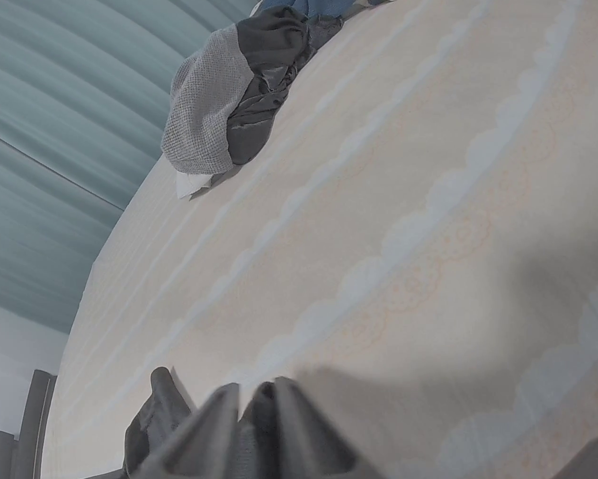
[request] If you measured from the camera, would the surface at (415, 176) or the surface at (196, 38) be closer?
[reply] The surface at (415, 176) is closer.
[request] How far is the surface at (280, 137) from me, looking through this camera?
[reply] Depth: 24.2 cm.
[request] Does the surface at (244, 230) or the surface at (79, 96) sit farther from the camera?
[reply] That's the surface at (79, 96).
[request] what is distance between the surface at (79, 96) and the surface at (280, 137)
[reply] Close to 142.6 cm.
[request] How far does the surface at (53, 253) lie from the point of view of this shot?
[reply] 125.1 cm from the camera.
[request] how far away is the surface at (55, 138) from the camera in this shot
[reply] Close to 90.6 cm.
